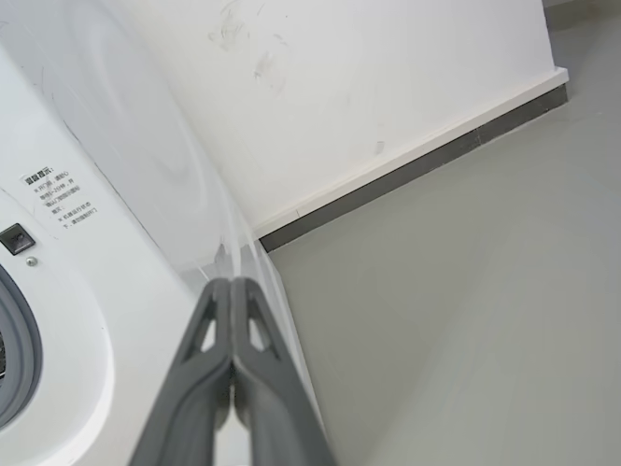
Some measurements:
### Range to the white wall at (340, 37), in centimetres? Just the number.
90.2

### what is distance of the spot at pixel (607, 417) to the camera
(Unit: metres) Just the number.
0.539

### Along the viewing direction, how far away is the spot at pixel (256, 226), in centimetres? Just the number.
104.9

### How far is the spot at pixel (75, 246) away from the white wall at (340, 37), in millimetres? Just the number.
719

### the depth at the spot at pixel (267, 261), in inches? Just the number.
36.3

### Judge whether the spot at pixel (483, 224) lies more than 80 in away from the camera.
No

